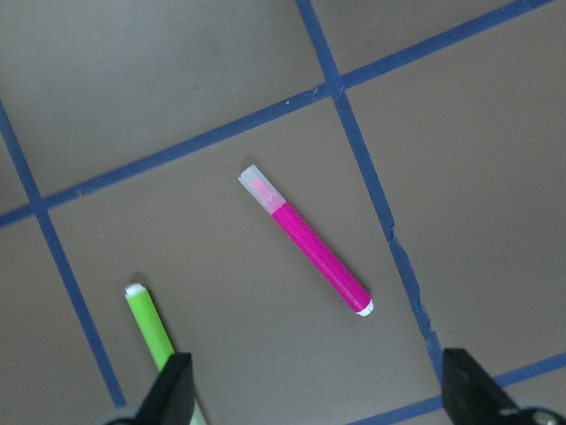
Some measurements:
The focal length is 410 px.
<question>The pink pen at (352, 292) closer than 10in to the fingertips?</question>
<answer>yep</answer>
